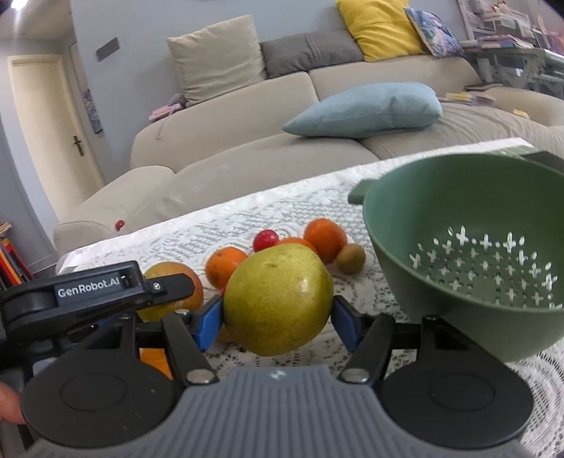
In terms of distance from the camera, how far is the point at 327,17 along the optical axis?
1.03 m

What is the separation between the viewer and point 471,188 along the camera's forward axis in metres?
0.20

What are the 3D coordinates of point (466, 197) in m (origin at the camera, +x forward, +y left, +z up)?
(0.205, -0.179, 0.038)

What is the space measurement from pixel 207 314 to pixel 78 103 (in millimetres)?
3251

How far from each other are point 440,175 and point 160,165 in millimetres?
1270

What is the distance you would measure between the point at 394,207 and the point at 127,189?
3.201 feet

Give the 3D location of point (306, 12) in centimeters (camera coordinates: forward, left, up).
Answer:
(102.0, -15.0, 119.9)

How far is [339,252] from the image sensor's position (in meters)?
0.25

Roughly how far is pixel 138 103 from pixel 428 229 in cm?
159.2

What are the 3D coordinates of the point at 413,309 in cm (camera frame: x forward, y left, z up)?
(12.1, -6.9, -3.7)

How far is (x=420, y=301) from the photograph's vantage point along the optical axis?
4.31 inches

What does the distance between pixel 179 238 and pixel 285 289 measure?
353mm

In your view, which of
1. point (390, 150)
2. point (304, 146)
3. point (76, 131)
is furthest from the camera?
point (76, 131)

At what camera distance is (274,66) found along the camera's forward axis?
3.598 feet

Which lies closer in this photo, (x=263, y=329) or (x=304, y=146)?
(x=263, y=329)

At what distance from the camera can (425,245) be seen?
22.3cm

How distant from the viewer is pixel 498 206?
0.617 feet

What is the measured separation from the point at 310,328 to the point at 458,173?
0.662 feet

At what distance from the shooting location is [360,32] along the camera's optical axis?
988 mm

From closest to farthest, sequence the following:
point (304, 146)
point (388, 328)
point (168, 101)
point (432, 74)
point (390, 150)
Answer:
point (388, 328), point (390, 150), point (304, 146), point (432, 74), point (168, 101)

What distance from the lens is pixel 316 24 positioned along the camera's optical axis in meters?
1.06

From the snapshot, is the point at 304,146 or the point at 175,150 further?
the point at 175,150

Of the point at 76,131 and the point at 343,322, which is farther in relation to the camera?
the point at 76,131
